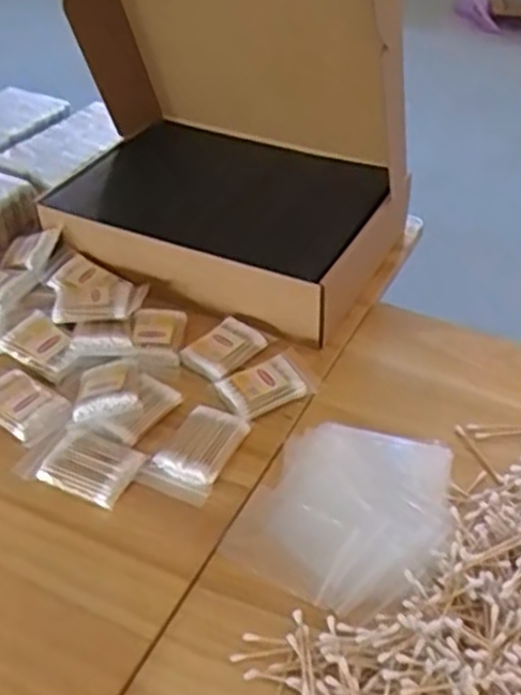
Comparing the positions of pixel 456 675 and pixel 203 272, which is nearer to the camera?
pixel 456 675

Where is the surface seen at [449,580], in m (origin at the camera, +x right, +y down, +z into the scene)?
(0.136, 0.168, 0.547)

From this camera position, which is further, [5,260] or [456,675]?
[5,260]

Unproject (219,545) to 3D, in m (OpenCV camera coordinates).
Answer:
(-0.032, 0.157, 0.611)

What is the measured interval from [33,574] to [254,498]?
18.1 centimetres

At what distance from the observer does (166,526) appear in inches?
24.70

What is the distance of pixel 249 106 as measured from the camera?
965mm

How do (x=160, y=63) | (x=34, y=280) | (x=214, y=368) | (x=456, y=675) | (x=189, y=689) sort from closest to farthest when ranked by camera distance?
(x=456, y=675) → (x=189, y=689) → (x=214, y=368) → (x=34, y=280) → (x=160, y=63)

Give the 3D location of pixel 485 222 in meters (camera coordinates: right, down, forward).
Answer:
(0.534, -0.297, 1.787)

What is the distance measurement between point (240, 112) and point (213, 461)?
1.689 ft

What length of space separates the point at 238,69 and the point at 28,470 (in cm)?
53.0

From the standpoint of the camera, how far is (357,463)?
2.098 feet

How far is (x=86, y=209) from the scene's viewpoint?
861mm

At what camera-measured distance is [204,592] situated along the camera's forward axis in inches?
22.91

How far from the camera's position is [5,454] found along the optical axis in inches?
26.46

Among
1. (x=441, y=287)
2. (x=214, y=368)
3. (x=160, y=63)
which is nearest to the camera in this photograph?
(x=214, y=368)

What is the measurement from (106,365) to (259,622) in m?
0.296

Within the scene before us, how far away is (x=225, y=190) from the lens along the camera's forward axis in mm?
906

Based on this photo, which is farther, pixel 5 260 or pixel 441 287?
pixel 441 287

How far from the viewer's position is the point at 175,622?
566 millimetres

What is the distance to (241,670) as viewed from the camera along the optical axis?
0.538m

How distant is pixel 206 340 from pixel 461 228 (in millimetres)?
1182

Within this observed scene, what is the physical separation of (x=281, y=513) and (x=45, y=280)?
0.379 metres
